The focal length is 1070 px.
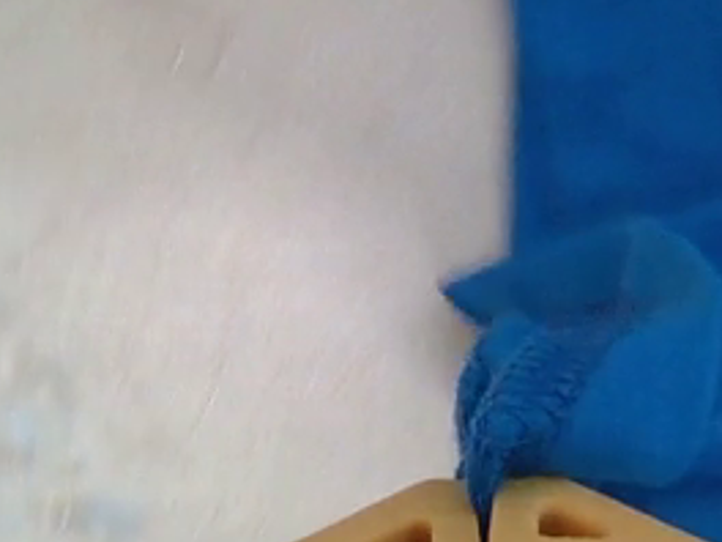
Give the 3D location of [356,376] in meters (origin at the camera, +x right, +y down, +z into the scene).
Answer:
(0.000, 0.023, 0.250)

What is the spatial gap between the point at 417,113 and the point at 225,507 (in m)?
0.101

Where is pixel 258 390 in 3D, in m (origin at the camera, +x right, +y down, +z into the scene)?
(-0.022, 0.026, 0.248)

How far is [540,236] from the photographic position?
0.256 metres

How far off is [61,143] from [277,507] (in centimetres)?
9.7

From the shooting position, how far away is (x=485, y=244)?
257 mm

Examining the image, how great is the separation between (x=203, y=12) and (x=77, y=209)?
2.21 inches

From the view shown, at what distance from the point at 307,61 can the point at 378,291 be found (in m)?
0.059

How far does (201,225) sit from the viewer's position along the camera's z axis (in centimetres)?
25.3

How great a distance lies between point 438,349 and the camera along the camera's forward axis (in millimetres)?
252

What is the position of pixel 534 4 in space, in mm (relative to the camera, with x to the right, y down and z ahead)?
(45, -68, 266)

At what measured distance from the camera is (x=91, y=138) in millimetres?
255

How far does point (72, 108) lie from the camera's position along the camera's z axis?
0.256 metres

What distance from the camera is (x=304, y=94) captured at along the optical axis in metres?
0.260

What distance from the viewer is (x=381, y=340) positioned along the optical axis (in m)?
0.252

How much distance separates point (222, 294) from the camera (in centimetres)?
25.1

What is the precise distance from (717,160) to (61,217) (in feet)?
0.519
